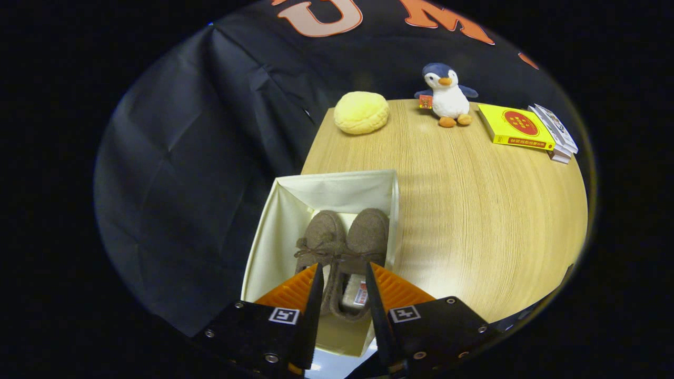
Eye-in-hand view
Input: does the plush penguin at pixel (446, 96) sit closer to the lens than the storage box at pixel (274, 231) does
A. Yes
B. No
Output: B. No
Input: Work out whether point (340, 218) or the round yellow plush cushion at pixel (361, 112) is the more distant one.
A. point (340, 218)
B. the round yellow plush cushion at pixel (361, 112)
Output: B. the round yellow plush cushion at pixel (361, 112)
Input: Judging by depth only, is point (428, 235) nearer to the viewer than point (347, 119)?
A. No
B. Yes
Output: B. Yes
